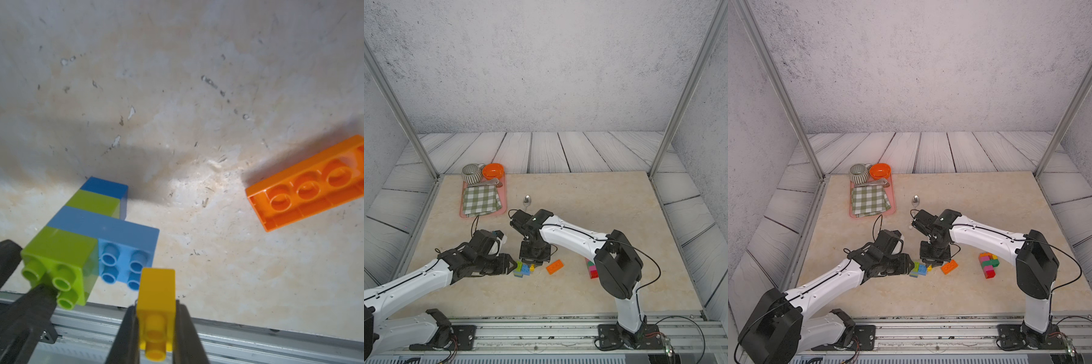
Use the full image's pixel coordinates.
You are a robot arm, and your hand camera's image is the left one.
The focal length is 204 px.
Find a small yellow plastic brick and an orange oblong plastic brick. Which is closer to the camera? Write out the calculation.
Small yellow plastic brick: at (156, 293), depth ≈ 7.9 cm
Orange oblong plastic brick: at (311, 185), depth ≈ 12.8 cm
Compare the depths: 7.9 < 12.8
Answer: small yellow plastic brick
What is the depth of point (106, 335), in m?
0.291
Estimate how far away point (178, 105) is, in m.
0.126
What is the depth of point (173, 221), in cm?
17.2
